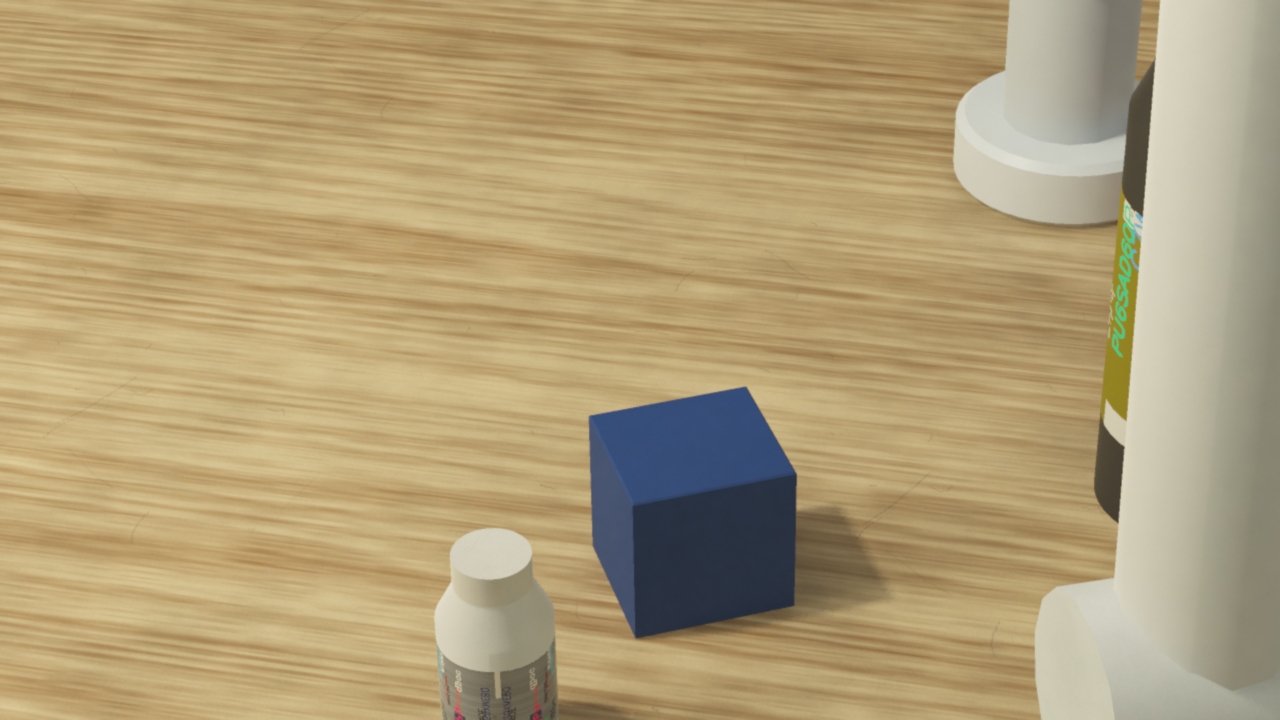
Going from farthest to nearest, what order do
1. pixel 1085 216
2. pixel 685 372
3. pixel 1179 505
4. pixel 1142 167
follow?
pixel 1085 216 → pixel 685 372 → pixel 1142 167 → pixel 1179 505

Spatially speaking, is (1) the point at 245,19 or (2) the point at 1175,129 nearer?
(2) the point at 1175,129

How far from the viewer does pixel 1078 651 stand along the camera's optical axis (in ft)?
2.989

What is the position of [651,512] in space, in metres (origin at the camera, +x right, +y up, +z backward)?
(0.004, -0.059, -1.123)

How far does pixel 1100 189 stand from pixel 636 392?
261 mm

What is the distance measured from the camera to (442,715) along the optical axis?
109.1cm

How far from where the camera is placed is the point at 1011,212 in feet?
4.624

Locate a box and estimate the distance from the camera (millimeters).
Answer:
(692, 511), 1129 millimeters

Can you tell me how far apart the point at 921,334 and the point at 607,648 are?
262mm

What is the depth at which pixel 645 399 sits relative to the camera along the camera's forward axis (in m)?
1.294

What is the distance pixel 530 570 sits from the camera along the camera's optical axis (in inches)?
41.53

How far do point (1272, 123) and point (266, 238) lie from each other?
717 millimetres

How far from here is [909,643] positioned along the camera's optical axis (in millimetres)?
1153

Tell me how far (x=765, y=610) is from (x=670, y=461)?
3.07 inches

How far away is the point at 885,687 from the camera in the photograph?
1131 millimetres

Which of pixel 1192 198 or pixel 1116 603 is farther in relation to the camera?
pixel 1116 603

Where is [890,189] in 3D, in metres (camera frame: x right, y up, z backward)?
(0.125, 0.085, -1.439)

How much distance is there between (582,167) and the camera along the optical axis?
1.461 metres
